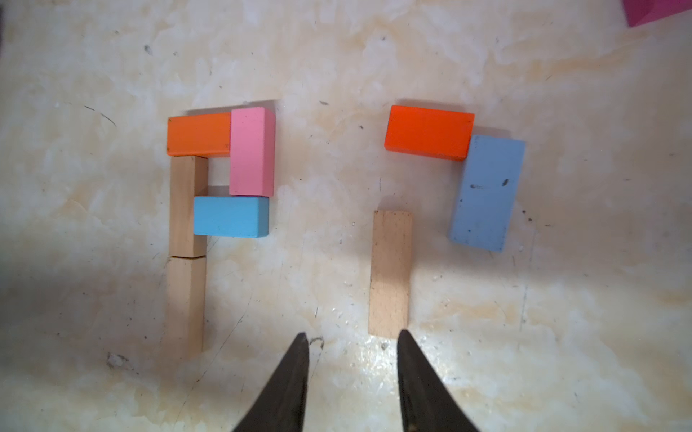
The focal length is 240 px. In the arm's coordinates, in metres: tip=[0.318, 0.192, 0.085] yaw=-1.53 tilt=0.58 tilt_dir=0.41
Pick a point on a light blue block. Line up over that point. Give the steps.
Light blue block: at (491, 170)
Going straight down, the gripper lands at: (371, 304)
Gap right in the image ≈ 0.069 m
Gap up in the image ≈ 0.077 m
Image right, in the arm's axes = (cos(yaw), sin(yaw)) = (cos(-1.53), sin(-1.53)) = (0.041, -0.999)
Image up, in the arm's axes = (-sin(yaw), cos(yaw)) = (0.999, 0.041)
Move = gap right * image right + gap up * image up = 0.069 * (0.041, -0.999) + 0.077 * (0.999, 0.041) = (0.080, -0.066) m
Goal = tip + move = (0.318, 0.192) + (0.080, -0.066) = (0.398, 0.126) m
Distance to move = sqrt(0.080^2 + (-0.066)^2) = 0.104 m
Lined up to begin with (within 0.02 m)? 0.104 >= 0.02, so no
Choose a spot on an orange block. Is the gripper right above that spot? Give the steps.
Orange block: at (424, 132)
Going straight down, the gripper lands at: (371, 304)
Gap right in the image ≈ 0.033 m
Gap up in the image ≈ 0.101 m
Image right, in the arm's axes = (cos(yaw), sin(yaw)) = (cos(-1.53), sin(-1.53)) = (0.041, -0.999)
Image up, in the arm's axes = (-sin(yaw), cos(yaw)) = (0.999, 0.041)
Move = gap right * image right + gap up * image up = 0.033 * (0.041, -0.999) + 0.101 * (0.999, 0.041) = (0.102, -0.029) m
Goal = tip + move = (0.318, 0.192) + (0.102, -0.029) = (0.420, 0.163) m
Distance to move = sqrt(0.102^2 + (-0.029)^2) = 0.106 m
Lined up (within 0.02 m)? 0.106 >= 0.02, so no
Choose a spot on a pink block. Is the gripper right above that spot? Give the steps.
Pink block: at (253, 122)
Going straight down, the gripper lands at: (371, 304)
Gap right in the image ≈ -0.086 m
Gap up in the image ≈ 0.117 m
Image right, in the arm's axes = (cos(yaw), sin(yaw)) = (cos(-1.53), sin(-1.53)) = (0.041, -0.999)
Image up, in the arm's axes = (-sin(yaw), cos(yaw)) = (0.999, 0.041)
Move = gap right * image right + gap up * image up = -0.086 * (0.041, -0.999) + 0.117 * (0.999, 0.041) = (0.113, 0.091) m
Goal = tip + move = (0.318, 0.192) + (0.113, 0.091) = (0.431, 0.283) m
Distance to move = sqrt(0.113^2 + 0.091^2) = 0.145 m
Lined up (within 0.02 m)? 0.145 >= 0.02, so no
